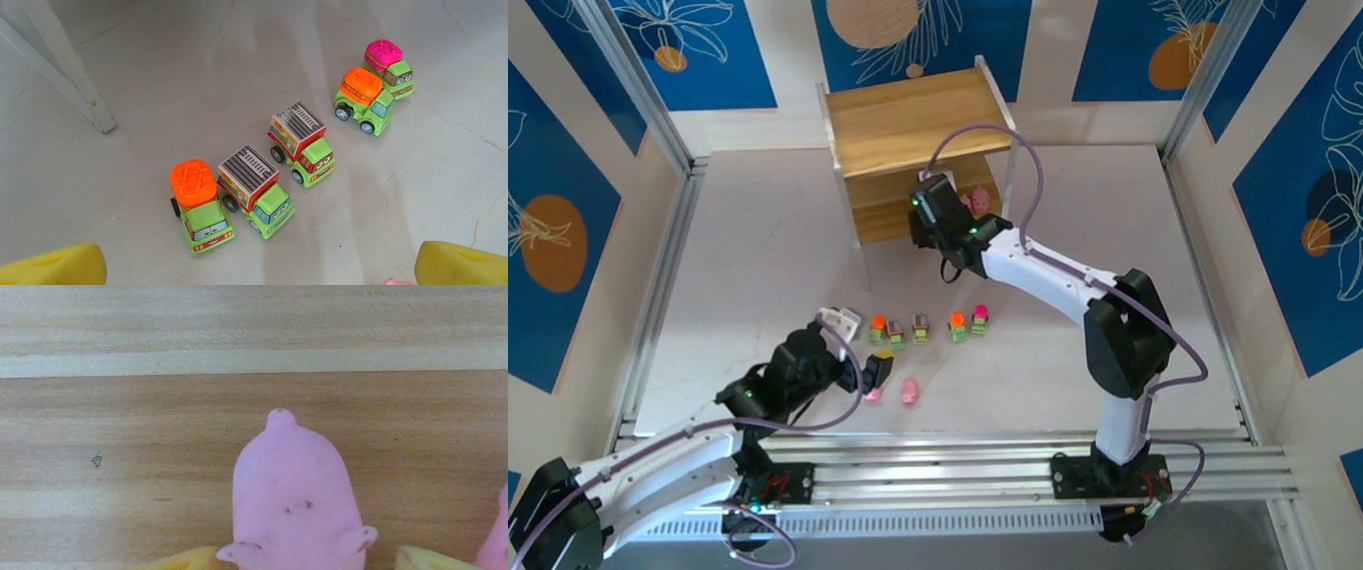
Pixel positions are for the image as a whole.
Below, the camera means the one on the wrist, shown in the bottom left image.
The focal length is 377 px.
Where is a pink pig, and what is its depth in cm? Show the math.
Pixel: (296, 517)
Edges: (233, 501), (366, 551)
Size in the image = √((366 - 233)² + (551 - 501)²) = 142 px
Physical size ≈ 3.1 cm
Distance from the camera = focal length × physical size / size in the image = 377 × 3.1 / 142 = 8.2 cm
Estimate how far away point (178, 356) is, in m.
0.130
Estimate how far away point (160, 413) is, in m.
0.121
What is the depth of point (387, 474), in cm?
10.9
